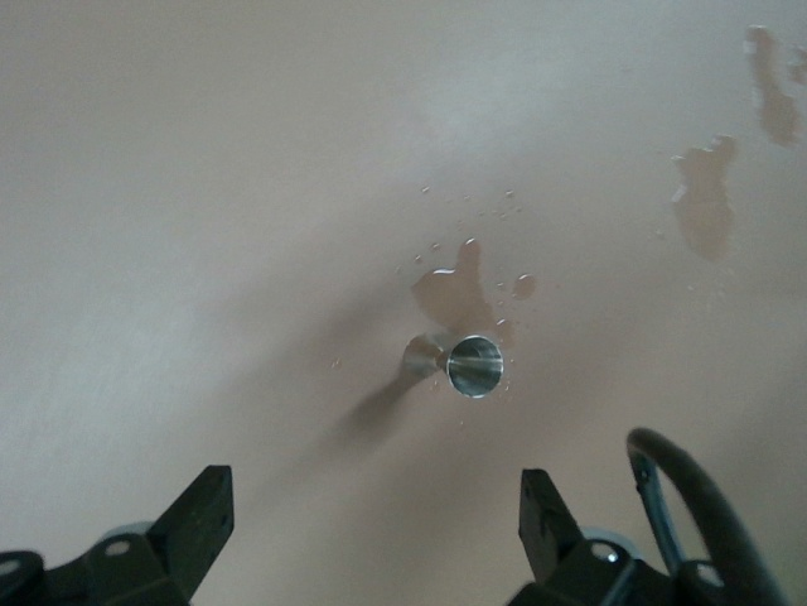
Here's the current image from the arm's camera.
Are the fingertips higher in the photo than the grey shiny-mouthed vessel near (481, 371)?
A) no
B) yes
A
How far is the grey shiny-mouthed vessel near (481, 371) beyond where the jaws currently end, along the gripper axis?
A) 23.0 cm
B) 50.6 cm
A
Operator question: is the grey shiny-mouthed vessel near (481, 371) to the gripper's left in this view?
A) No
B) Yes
A
